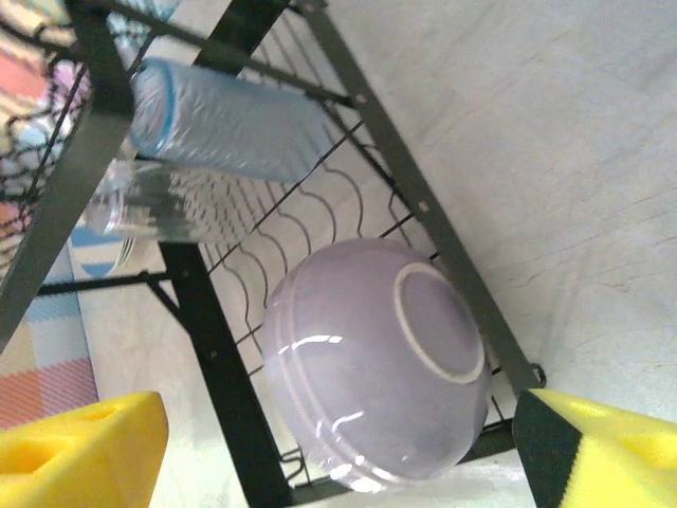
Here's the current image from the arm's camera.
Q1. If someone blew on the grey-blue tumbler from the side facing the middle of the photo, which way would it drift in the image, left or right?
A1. Left.

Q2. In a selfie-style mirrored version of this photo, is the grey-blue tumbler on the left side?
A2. No.

